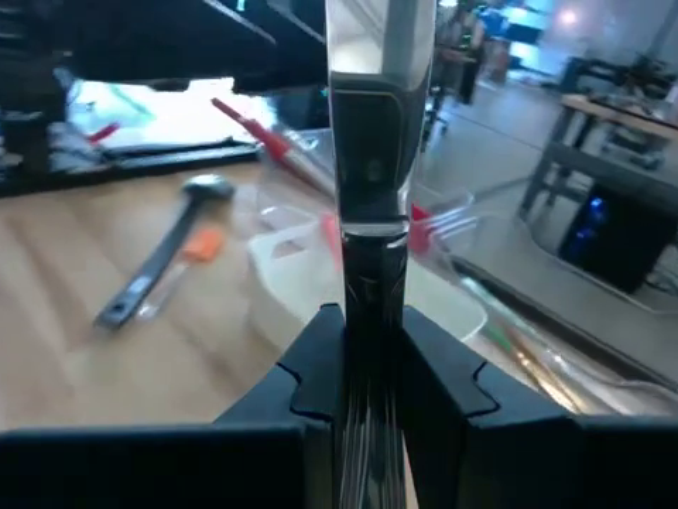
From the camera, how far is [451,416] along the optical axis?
0.066 metres

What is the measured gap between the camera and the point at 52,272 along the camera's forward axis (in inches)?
17.67

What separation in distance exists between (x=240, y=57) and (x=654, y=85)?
11.528ft

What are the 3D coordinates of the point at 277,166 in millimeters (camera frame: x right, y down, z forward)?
(-78, -112, 583)

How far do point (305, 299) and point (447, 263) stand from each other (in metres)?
0.214

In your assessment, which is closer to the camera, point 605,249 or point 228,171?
point 228,171

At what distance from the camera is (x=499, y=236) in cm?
284.7

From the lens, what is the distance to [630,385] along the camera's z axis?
19.39 inches

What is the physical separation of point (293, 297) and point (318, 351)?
403 millimetres

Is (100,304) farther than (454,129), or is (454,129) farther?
(454,129)

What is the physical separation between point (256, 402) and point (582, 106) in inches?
121.70

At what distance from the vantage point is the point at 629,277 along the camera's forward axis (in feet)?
8.378

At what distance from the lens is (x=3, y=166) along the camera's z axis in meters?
0.552

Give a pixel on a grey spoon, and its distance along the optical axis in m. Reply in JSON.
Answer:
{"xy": [151, 276], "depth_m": 0.464}

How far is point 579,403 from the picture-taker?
1.470 feet

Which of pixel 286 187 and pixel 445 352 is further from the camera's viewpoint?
pixel 286 187

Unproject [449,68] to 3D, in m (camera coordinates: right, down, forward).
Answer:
(0.918, -1.543, 3.805)

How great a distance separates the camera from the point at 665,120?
2.513 m
